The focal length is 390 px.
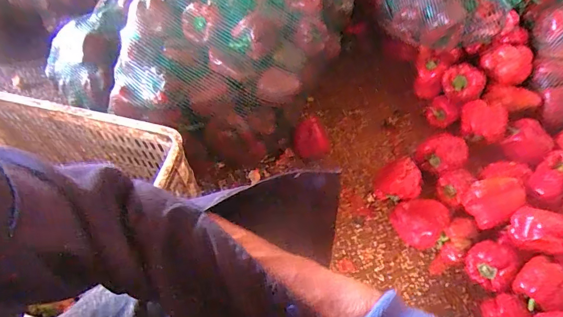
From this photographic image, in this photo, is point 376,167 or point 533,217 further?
point 376,167

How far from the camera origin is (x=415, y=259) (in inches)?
33.37

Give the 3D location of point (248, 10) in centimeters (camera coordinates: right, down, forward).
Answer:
(-6.9, -31.0, 81.9)

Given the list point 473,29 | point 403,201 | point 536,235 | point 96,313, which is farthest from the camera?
point 473,29

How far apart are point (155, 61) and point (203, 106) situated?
12.7 centimetres

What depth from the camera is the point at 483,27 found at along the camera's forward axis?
970 mm

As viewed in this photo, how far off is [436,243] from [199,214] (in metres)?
0.628

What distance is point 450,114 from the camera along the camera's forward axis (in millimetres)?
1016

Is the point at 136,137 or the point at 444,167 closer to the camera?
the point at 136,137

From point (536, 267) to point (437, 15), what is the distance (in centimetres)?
61.2

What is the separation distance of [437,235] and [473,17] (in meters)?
0.550

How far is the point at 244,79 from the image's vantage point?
31.98 inches

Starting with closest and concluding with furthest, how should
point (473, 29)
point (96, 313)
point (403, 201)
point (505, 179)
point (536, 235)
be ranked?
point (96, 313) → point (536, 235) → point (505, 179) → point (403, 201) → point (473, 29)

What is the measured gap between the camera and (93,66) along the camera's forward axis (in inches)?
36.47

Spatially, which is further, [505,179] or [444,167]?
[444,167]

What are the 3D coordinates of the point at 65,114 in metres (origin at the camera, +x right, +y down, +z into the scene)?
(-0.405, -0.083, 0.733)

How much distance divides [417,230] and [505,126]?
0.365 m

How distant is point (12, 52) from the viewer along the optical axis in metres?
1.219

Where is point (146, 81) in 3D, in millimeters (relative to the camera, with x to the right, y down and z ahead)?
(-263, -149, 758)

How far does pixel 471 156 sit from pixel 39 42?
4.293 feet

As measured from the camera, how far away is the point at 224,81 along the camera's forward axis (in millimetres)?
804

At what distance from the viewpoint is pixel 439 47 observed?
1.040 m

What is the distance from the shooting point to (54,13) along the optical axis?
1.177 metres
